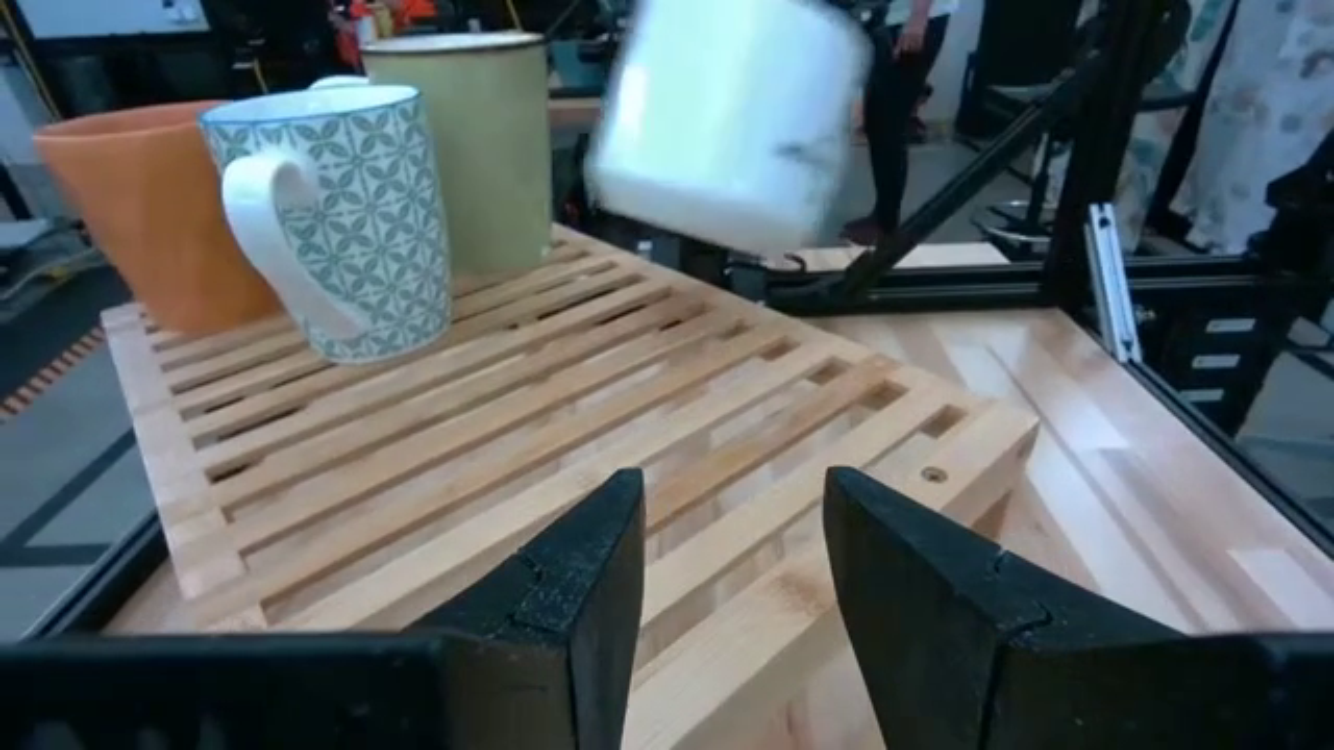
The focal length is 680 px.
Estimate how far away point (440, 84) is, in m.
0.325
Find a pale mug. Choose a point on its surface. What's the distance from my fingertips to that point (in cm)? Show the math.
Where the fingertips would meet: at (736, 500), depth ≈ 11.0 cm
Pale mug: at (322, 153), depth ≈ 24.2 cm
Ahead = object depth - fingertip depth = 24.2 - 11.0 = 13.2 cm
Right of the fingertips ≈ -13.7 cm
Down from the fingertips ≈ -10.2 cm
Distance = √(ahead² + right² + down²) = √(13.2² + (-13.7)² + (-10.2)²) = 21.6 cm
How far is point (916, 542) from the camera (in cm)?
7.7
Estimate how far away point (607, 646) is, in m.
0.074
